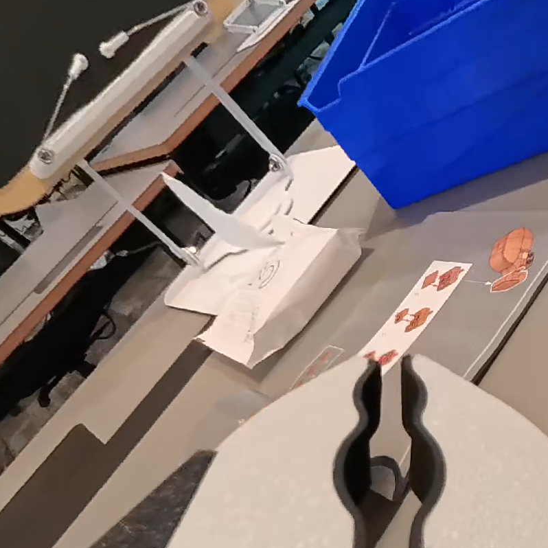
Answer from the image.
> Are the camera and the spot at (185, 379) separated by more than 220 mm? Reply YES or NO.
YES
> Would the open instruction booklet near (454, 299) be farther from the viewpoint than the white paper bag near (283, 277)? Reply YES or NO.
NO
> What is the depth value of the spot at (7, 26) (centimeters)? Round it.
56 cm
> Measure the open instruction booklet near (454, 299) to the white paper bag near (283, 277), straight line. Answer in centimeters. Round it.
14 cm
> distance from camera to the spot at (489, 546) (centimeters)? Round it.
7 cm
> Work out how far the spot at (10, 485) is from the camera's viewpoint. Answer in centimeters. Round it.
55 cm
